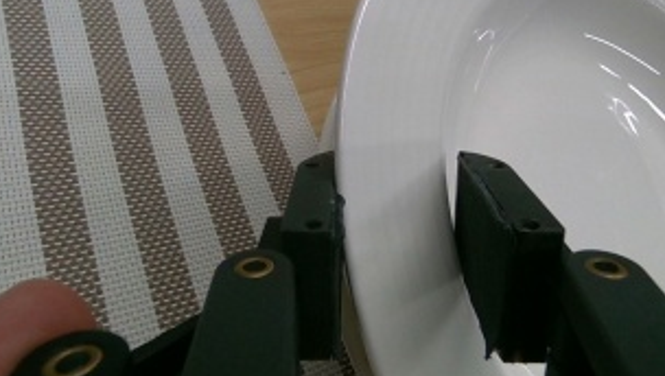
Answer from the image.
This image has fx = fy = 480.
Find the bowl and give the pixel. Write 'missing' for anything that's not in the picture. <399, 241>
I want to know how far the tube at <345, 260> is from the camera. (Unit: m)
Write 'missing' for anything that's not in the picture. missing
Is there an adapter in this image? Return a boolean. false
